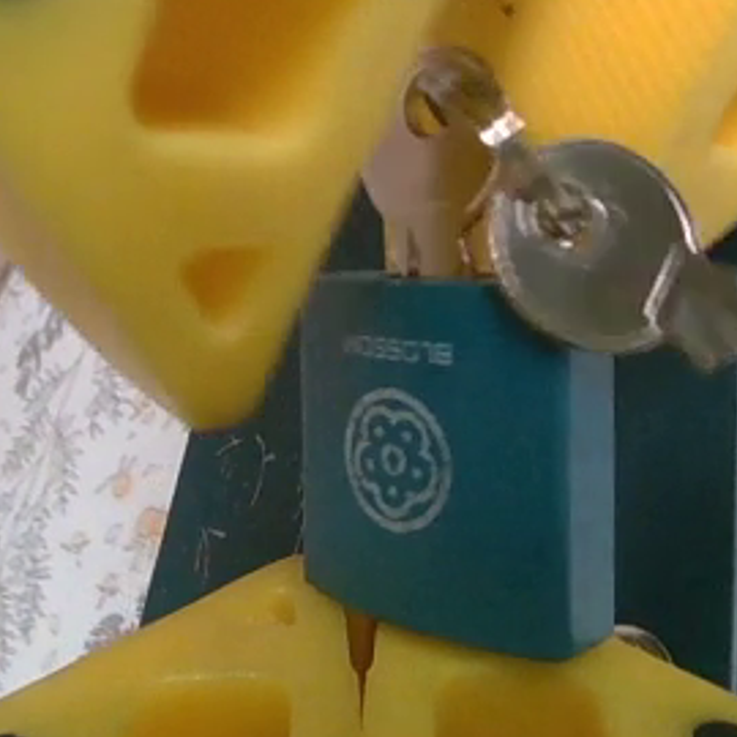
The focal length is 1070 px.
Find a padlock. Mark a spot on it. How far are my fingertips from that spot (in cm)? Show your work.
Where the fingertips would meet: pixel (346, 618), depth ≈ 9.3 cm
Padlock: pixel (454, 454), depth ≈ 7.3 cm
Ahead = object depth − fingertip depth = 7.3 − 9.3 = -2.0 cm
Right of the fingertips ≈ 0.7 cm
Down from the fingertips ≈ -1.9 cm
Straight-line distance = √(ahead² + right² + down²) = √((-2.0)² + 0.7² + (-1.9)²) = 2.8 cm
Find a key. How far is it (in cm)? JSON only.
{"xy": [631, 271], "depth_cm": 6.7}
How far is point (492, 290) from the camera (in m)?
0.071
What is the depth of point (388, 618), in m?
0.076
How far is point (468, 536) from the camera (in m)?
0.073
